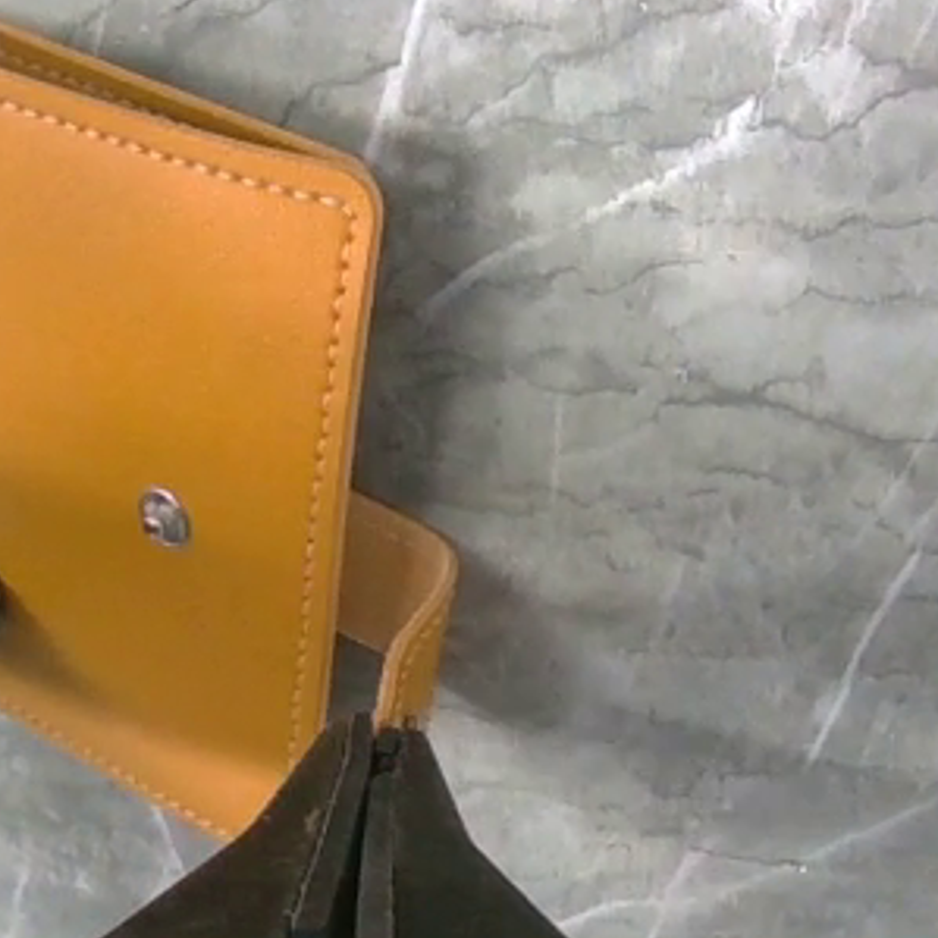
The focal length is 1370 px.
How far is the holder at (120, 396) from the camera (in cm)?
19.0
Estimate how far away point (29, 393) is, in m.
0.181
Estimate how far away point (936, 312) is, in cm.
13.5
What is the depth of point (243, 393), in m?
0.162
